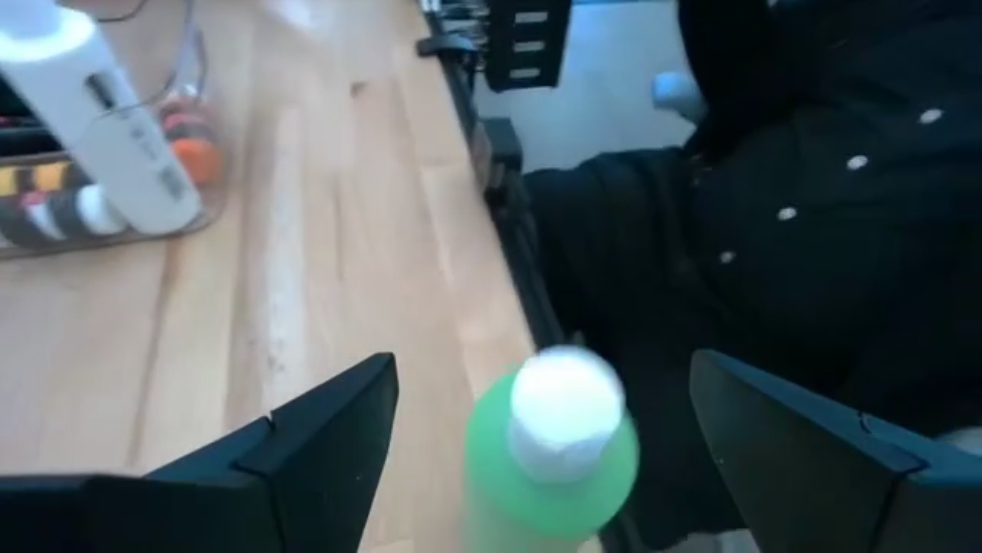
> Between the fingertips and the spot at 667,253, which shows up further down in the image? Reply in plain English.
The fingertips are further down in the image.
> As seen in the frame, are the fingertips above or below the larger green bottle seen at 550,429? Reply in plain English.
In the frame, the fingertips are above the larger green bottle seen at 550,429.
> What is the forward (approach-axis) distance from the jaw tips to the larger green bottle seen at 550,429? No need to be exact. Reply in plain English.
Something like 2 cm.
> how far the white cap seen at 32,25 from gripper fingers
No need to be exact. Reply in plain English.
Approximately 30 cm.
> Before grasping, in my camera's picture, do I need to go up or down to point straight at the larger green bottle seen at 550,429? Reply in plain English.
Go down.
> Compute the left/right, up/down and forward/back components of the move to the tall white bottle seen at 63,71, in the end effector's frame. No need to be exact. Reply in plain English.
It's 23 cm left, 7 cm up and 17 cm forward.
